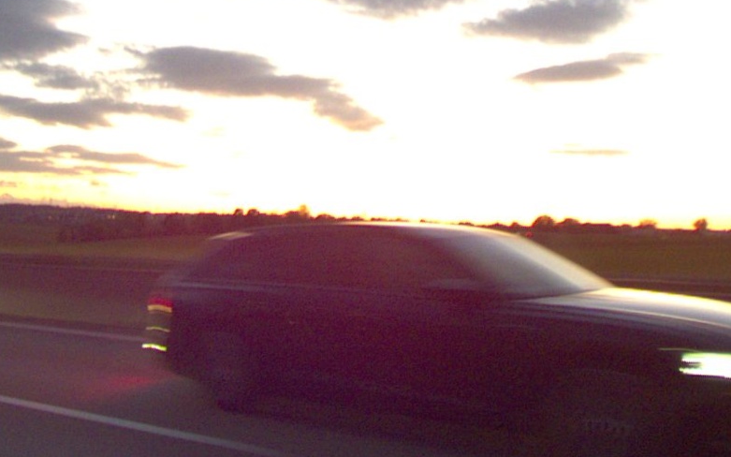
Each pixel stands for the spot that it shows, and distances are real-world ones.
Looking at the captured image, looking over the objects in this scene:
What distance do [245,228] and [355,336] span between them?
2594mm

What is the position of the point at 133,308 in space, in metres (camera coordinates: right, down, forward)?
(-1.94, 0.66, 7.66)

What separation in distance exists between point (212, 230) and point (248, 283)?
3.70 feet

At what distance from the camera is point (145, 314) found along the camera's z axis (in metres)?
7.71

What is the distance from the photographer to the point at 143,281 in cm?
783

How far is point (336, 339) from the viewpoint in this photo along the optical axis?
22.1 feet

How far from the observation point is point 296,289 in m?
7.05

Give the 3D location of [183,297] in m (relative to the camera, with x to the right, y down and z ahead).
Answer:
(-1.47, 0.54, 7.47)

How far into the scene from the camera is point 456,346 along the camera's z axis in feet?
22.9

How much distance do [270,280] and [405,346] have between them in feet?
4.22

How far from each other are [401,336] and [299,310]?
2.97ft

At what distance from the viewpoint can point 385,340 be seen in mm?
6646

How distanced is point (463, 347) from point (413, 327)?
50 centimetres

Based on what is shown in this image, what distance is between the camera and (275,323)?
22.8ft

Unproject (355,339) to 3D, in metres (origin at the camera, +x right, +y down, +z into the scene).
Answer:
(-0.08, 0.74, 6.53)

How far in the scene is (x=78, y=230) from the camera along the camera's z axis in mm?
8617

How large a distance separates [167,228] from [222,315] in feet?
3.85

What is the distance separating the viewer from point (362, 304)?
22.2 ft
